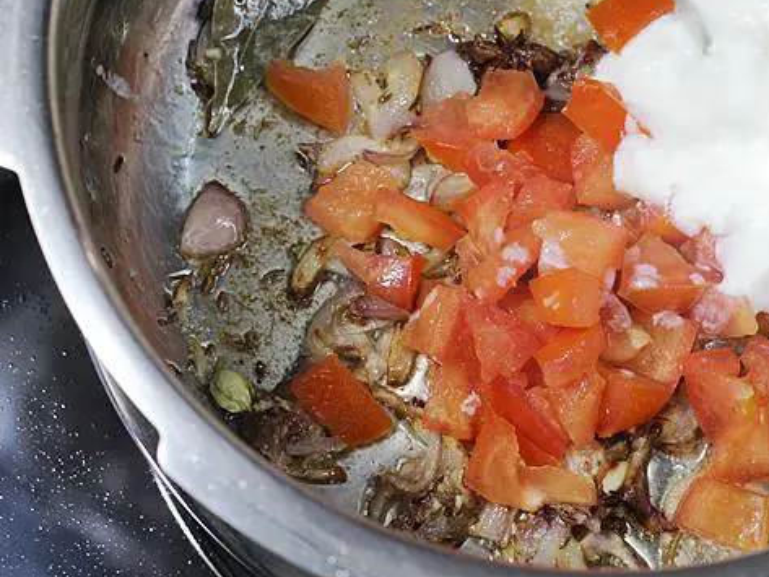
- the sliced onion at column 213, row 223 distance from lens: 40 centimeters
- distance camera to the point at column 712, row 199: 39 centimeters
- camera range to the point at column 413, row 468: 38 centimeters
